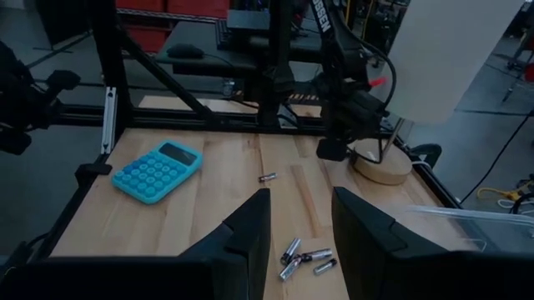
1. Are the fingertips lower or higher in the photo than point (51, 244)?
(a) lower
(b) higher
(b) higher
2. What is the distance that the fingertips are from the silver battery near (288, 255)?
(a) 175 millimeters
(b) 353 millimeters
(b) 353 millimeters
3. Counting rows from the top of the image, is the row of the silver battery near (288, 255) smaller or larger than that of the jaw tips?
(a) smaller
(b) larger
(b) larger
